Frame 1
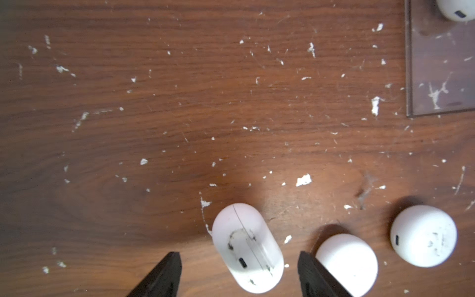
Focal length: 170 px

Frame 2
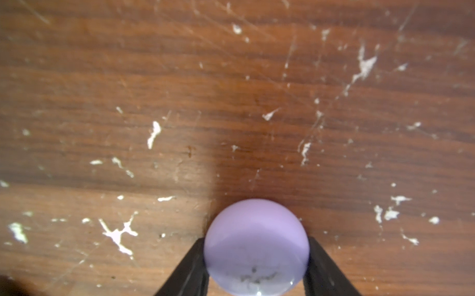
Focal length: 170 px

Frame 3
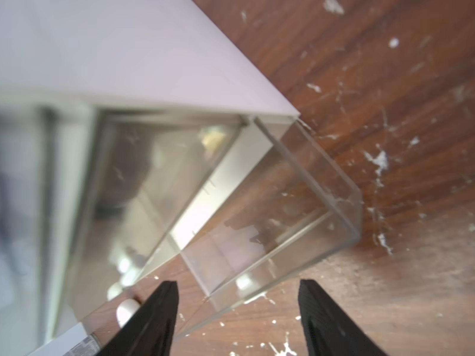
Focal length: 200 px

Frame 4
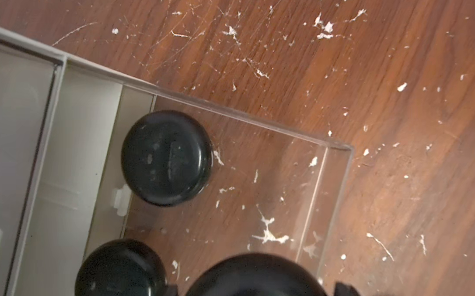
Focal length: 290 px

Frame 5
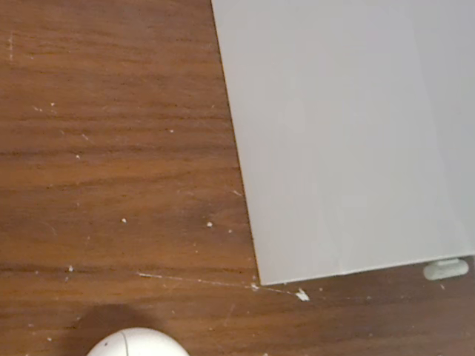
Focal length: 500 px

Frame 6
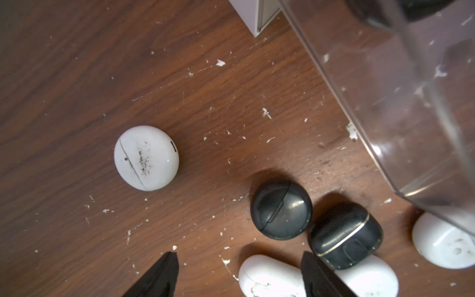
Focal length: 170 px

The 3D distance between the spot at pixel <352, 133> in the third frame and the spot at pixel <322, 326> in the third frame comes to 3 inches.
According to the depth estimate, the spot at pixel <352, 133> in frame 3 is 4 inches from the camera.
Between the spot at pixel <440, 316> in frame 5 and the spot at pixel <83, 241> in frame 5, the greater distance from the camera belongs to the spot at pixel <440, 316> in frame 5.
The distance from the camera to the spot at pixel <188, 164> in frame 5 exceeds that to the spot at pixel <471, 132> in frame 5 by 3 inches.
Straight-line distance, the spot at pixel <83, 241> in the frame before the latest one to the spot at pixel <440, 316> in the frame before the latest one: 7 inches.
